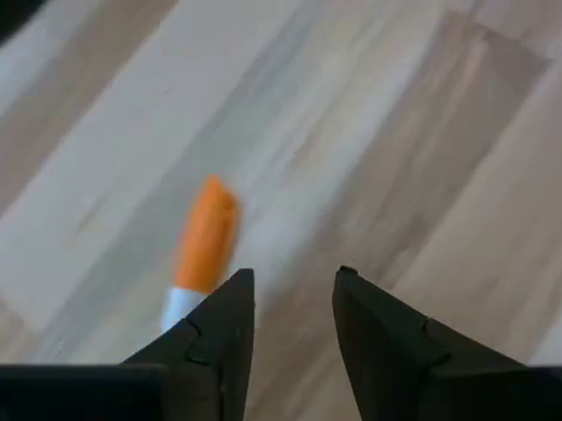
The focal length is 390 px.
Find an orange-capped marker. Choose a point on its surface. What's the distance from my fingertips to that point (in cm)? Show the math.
Where the fingertips would meet: at (296, 289), depth ≈ 11.0 cm
Orange-capped marker: at (203, 241), depth ≈ 13.3 cm
Ahead = object depth − fingertip depth = 13.3 − 11.0 = 2.3 cm
Right of the fingertips ≈ -3.0 cm
Down from the fingertips ≈ -1.2 cm
Distance = √(ahead² + right² + down²) = √(2.3² + (-3.0)² + (-1.2)²) = 4.0 cm
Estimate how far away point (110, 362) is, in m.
0.135
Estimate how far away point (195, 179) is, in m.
0.143
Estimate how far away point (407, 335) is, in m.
0.068
